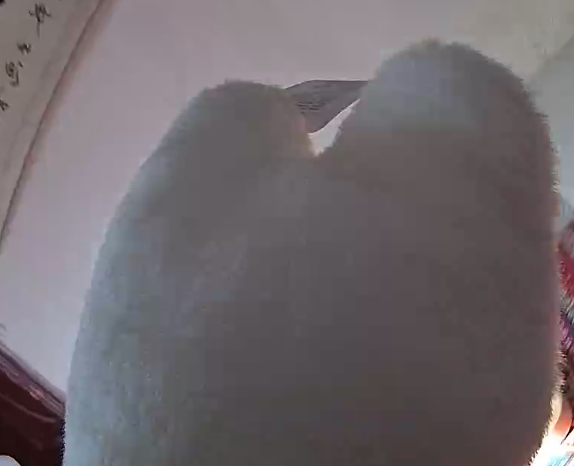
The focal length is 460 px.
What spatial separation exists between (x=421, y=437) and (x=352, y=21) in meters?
0.733

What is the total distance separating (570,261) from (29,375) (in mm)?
1243

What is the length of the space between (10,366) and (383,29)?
46.64 inches

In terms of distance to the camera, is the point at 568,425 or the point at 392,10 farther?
the point at 392,10

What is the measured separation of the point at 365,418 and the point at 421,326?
0.71 inches

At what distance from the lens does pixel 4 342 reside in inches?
41.19

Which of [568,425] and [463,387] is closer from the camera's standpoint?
[463,387]

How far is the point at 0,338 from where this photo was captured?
104.6cm

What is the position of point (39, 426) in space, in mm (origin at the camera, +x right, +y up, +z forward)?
(-922, -675, 1436)

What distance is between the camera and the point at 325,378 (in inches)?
2.84

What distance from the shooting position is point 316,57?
721 millimetres

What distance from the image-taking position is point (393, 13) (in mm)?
673

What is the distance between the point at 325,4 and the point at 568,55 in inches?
15.47

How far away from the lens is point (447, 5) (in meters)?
0.651

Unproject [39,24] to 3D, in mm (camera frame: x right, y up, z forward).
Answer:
(-464, 451, 771)

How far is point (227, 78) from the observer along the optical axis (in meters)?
0.757

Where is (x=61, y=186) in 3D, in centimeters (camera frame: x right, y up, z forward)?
(-45.2, 11.6, 87.5)

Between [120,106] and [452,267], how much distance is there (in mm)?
833

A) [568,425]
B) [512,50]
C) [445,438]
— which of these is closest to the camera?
[445,438]

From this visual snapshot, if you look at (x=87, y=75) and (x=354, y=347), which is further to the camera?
(x=87, y=75)

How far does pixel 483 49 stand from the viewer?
663 mm

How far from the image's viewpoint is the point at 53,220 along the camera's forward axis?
2.963 ft

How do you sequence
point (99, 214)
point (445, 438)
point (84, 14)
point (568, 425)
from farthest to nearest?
point (99, 214) > point (84, 14) > point (568, 425) > point (445, 438)
